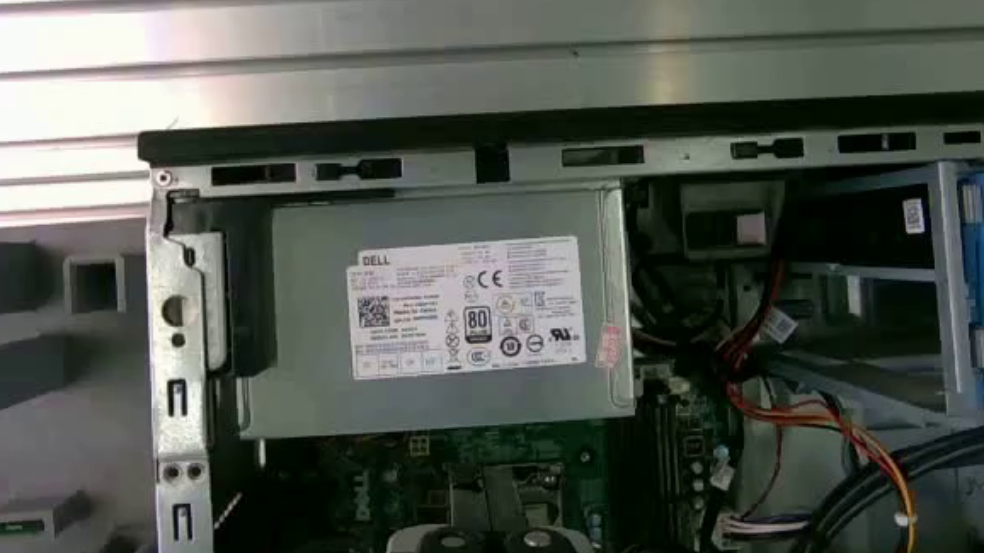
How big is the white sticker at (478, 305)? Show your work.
Physical size ≈ 7.6 cm
Edges: (350, 316), (581, 298)
Apparent size = √((581 - 350)² + (316 - 298)²) = 232 px
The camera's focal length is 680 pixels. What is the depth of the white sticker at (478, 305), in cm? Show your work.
Depth = focal length × physical size / apparent size = 680 × 7.6 / 232 = 22.3 cm
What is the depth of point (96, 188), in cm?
37.9
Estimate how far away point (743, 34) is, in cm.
39.0
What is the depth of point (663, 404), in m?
0.360
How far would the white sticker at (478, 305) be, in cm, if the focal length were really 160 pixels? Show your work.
Depth = focal length × physical size / apparent size = 160 × 7.6 / 232 = 5.2 cm
